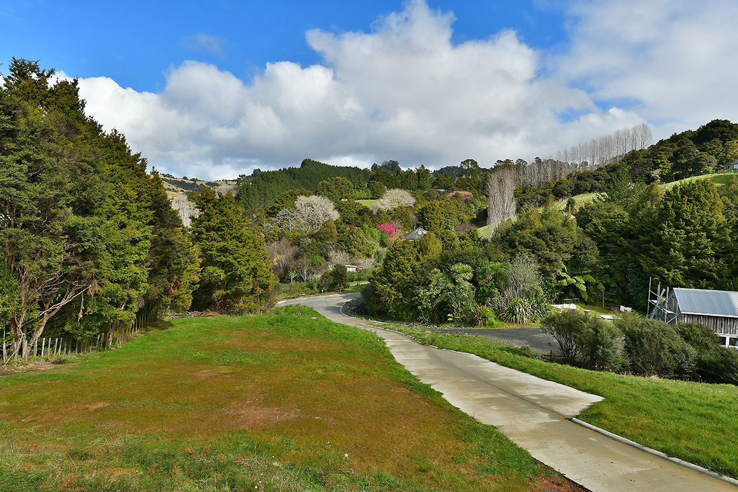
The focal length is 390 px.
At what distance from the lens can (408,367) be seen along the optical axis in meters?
15.2

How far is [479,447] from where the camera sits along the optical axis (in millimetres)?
7246

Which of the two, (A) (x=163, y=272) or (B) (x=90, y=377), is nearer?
(B) (x=90, y=377)

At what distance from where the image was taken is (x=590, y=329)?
15812 millimetres

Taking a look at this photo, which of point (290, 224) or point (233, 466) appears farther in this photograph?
point (290, 224)

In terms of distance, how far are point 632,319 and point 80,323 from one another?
24011mm

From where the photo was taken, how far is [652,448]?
22.9ft

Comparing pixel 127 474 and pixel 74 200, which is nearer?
pixel 127 474

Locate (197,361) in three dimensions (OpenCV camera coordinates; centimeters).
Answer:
(-685, 462, 1566)

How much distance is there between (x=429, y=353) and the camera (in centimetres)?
1822

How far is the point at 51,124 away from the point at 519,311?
2869 cm

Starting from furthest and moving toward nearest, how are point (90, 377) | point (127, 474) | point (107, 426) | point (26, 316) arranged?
point (26, 316)
point (90, 377)
point (107, 426)
point (127, 474)

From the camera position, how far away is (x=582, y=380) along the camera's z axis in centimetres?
1198

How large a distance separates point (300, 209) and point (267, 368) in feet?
206

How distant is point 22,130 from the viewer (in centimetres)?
1393

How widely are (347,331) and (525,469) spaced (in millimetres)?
18695

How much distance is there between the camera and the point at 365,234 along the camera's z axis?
2849 inches

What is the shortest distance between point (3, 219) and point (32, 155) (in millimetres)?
2537

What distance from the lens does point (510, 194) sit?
67562mm

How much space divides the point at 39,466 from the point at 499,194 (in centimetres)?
6859

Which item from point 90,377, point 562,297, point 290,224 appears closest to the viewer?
point 90,377

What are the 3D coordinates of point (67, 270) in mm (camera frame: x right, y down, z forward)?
(-11758, 965, 15266)

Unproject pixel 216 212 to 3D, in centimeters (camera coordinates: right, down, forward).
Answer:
(-1314, -285, 3375)
